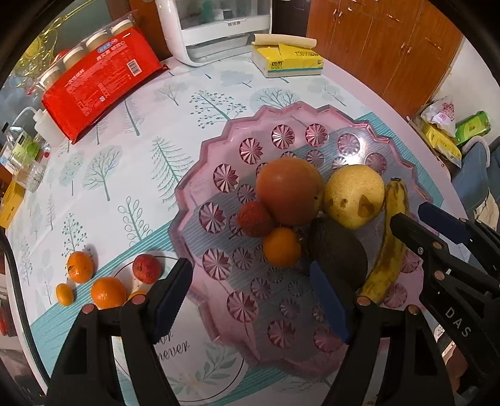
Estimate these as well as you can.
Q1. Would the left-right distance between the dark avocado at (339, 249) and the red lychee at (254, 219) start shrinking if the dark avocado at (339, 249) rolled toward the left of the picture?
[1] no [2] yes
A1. [2] yes

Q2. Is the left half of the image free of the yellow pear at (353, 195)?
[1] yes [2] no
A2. [1] yes

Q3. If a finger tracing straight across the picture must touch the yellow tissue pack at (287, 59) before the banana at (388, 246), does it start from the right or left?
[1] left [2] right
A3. [1] left

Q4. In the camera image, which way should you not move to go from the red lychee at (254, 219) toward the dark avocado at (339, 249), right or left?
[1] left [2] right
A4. [1] left

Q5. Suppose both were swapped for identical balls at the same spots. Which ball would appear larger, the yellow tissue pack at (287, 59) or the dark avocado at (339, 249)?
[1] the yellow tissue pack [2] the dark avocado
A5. [2] the dark avocado

